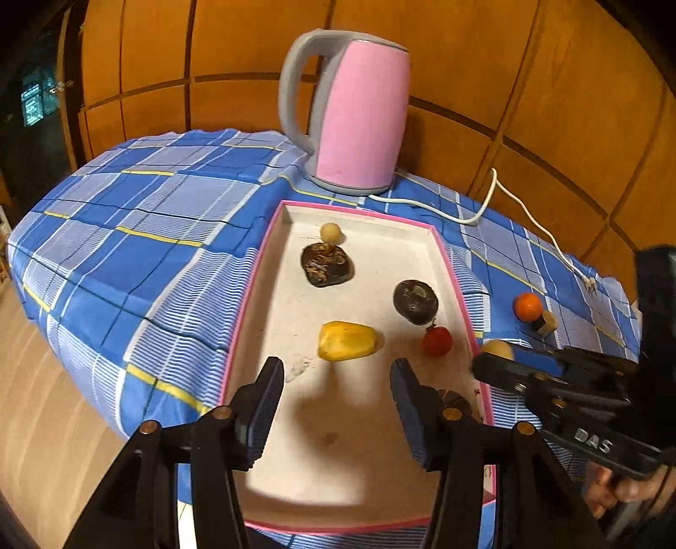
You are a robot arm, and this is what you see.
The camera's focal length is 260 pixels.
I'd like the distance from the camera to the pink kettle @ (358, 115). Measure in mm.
Depth: 276 millimeters.
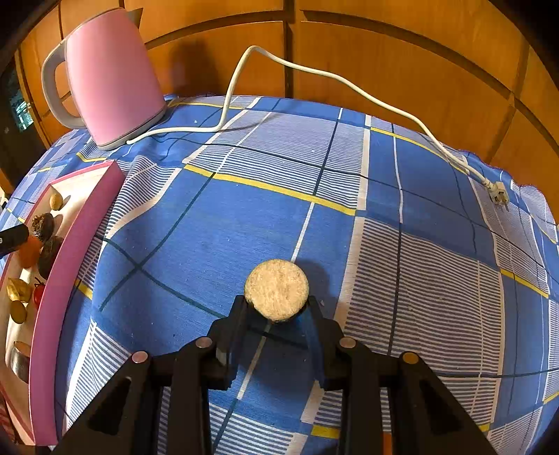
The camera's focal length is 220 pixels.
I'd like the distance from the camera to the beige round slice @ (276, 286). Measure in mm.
Depth: 110 millimeters.
